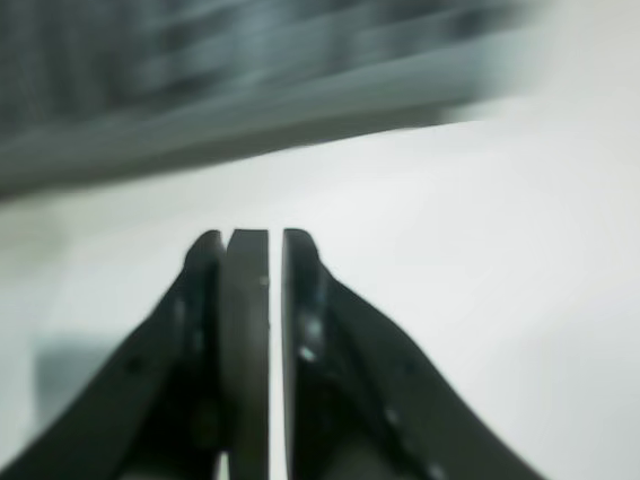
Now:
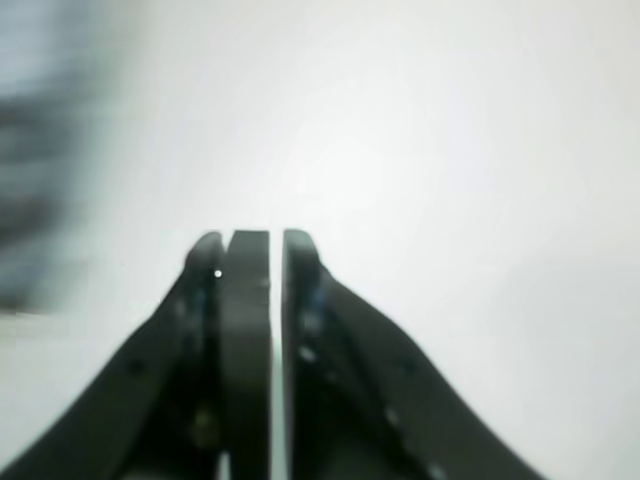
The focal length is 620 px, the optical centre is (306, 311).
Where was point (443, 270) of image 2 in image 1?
[594, 214]
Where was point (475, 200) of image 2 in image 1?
[638, 159]
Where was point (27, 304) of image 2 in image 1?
[229, 152]
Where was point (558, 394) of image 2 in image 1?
out of view
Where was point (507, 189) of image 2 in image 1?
out of view
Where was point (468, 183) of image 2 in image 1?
[637, 142]
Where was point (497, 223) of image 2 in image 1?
out of view
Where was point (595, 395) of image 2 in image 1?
out of view
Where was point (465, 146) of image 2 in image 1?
out of view
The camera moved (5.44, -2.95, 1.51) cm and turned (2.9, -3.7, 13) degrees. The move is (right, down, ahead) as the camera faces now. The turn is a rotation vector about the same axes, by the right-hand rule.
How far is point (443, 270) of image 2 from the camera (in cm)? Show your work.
Match in image 1: (594, 214)
Lens distortion: small
With the camera's turn undone = (594, 214) rotated by (-2.9, 3.7, -13) degrees = (614, 175)
Parallax in x = 614 - 443 = 171 px
Pixels from centre = 614 - 306 = 308 px
Depth = (focal length · move right - pixels from centre · move ahead) / parallax = (620 · 5.44 - 308 · 1.51) / 171 = (3372.8 - 465.08) / 171 = 2907.72 / 171 = 17.0 cm
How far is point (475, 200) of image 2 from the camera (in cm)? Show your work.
Match in image 1: (638, 159)
Lens distortion: small
With the camera's turn undone = (638, 159) rotated by (-2.9, 3.7, -13) degrees = (645, 110)
Parallax in x = 645 - 475 = 170 px
Pixels from centre = 645 - 306 = 339 px
Depth = (focal length · move right - pixels from centre · move ahead) / parallax = (620 · 5.44 - 339 · 1.51) / 170 = (3372.8 - 511.89) / 170 = 2860.91 / 170 = 16.8 cm
